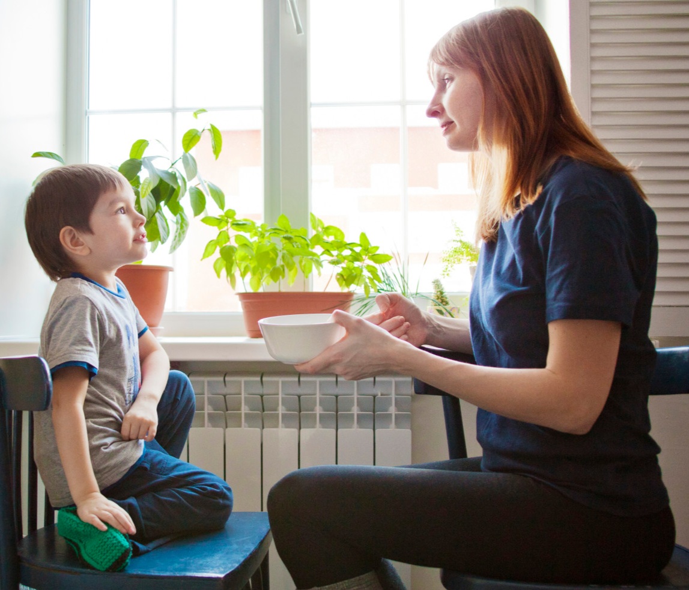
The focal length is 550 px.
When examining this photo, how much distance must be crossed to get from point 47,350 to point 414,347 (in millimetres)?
616

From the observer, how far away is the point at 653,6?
1.50 meters

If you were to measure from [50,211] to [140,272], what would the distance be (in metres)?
0.52

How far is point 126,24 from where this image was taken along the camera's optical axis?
1.97 meters

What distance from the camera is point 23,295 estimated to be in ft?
5.51

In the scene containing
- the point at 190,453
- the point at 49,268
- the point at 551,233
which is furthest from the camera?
the point at 190,453

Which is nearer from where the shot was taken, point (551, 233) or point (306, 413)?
point (551, 233)

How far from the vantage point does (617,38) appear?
59.4 inches

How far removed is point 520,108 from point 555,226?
0.81ft

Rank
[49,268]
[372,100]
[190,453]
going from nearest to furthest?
[49,268] → [190,453] → [372,100]

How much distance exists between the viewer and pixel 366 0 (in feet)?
6.20

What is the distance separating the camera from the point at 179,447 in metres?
1.13

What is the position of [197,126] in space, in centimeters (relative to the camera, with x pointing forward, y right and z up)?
(192, -52, 59)

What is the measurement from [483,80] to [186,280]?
1.31 meters

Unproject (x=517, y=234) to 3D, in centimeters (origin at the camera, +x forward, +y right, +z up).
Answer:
(82, 26, 9)

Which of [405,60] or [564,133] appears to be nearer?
[564,133]

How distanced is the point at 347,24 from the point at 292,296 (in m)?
1.01

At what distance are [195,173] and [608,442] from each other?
52.5 inches

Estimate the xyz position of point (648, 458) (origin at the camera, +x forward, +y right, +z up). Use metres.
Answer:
(0.78, 0.43, -0.23)

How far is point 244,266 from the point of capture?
1636 millimetres

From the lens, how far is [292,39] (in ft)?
6.12

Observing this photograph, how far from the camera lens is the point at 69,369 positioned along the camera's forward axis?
89 centimetres
